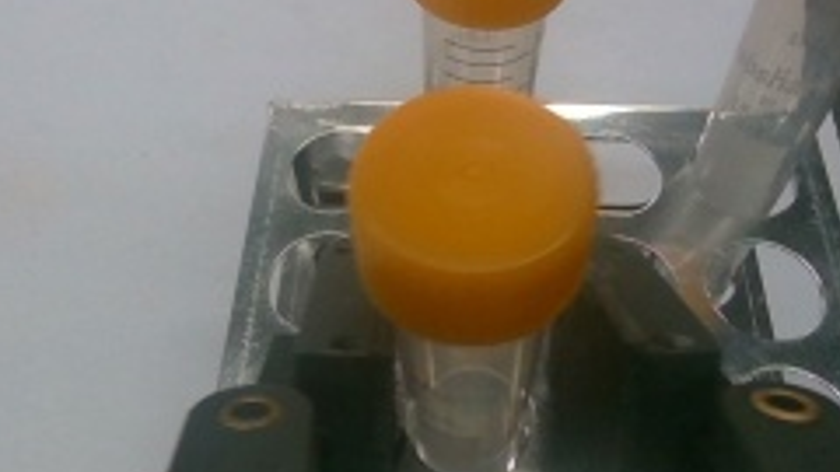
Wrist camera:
[INFO] object width the orange cap at pixel (474, 169): 1.7 centimetres
[INFO] estimated depth of the orange cap at pixel (474, 169): 5.5 centimetres
